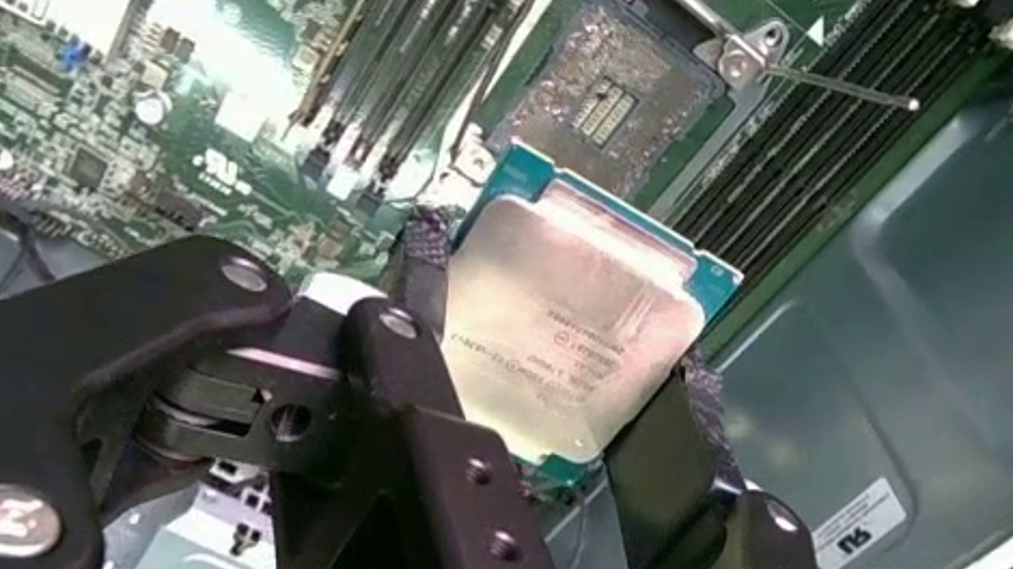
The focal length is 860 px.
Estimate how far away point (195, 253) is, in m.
0.103
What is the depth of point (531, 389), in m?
0.149
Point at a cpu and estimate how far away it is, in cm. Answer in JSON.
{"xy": [580, 304], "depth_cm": 14.0}
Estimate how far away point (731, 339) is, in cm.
31.5
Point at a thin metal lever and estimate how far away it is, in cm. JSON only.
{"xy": [839, 87], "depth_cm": 25.6}
